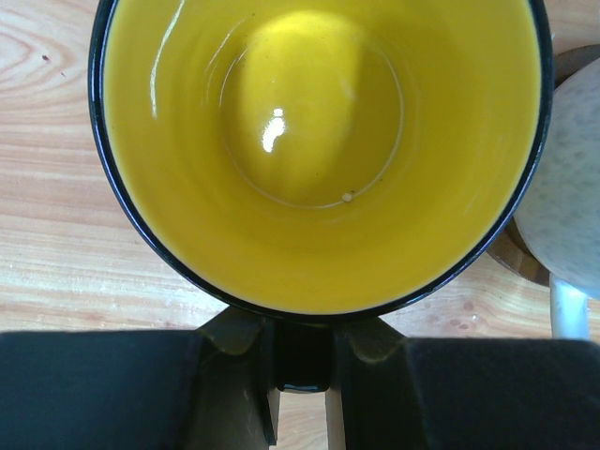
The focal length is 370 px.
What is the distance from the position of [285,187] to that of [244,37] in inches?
2.19

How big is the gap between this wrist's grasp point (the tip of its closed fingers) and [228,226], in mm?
49

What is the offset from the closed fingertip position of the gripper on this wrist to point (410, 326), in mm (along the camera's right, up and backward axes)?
(55, -32, -39)

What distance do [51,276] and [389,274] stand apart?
0.566ft

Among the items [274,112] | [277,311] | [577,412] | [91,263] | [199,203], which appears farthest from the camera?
[91,263]

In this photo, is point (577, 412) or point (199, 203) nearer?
point (577, 412)

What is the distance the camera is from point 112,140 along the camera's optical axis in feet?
0.269

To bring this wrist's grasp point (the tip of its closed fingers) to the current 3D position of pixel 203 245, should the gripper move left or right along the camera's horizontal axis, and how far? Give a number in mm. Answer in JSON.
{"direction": "left", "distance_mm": 26}

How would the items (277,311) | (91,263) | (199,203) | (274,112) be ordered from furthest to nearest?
(91,263)
(274,112)
(199,203)
(277,311)

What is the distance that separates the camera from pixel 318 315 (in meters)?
0.086

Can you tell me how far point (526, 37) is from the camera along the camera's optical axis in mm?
78

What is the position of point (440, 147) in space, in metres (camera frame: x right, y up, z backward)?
(0.040, 0.024, -0.109)

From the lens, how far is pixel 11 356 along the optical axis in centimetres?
3.3

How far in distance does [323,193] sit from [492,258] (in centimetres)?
9.9

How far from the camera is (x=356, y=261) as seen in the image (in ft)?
0.338

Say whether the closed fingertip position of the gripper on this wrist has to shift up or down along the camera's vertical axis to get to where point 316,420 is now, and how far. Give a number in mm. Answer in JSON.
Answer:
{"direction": "down", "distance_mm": 86}

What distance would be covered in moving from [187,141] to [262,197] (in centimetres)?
3.7

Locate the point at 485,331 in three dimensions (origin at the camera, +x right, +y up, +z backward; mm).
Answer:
(94, -54, -190)

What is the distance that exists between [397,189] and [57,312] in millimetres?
178

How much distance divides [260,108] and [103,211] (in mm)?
95

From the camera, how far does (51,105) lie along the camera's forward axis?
165 millimetres

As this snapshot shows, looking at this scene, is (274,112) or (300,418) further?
(300,418)

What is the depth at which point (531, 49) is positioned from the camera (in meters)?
0.078

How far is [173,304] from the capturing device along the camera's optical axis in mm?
184

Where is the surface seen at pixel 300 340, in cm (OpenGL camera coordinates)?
(-0.1, -3.1, -10.2)

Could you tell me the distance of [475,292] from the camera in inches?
7.29
